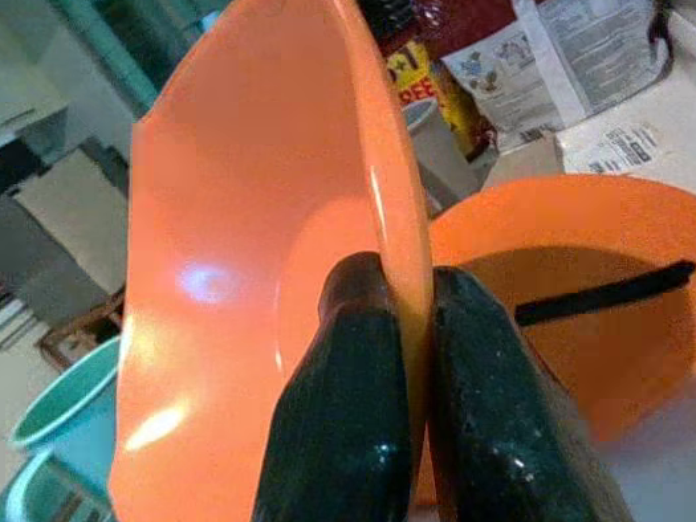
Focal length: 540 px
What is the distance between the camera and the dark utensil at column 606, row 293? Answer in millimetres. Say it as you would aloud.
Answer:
two hundred twenty-six millimetres
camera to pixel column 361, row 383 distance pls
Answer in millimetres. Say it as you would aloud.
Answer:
sixty-one millimetres
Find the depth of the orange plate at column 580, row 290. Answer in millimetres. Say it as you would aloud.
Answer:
two hundred thirty-seven millimetres
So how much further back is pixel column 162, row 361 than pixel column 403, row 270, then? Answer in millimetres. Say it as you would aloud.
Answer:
one hundred sixty-five millimetres
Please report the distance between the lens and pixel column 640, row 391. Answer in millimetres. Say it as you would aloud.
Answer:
one hundred eighty-two millimetres
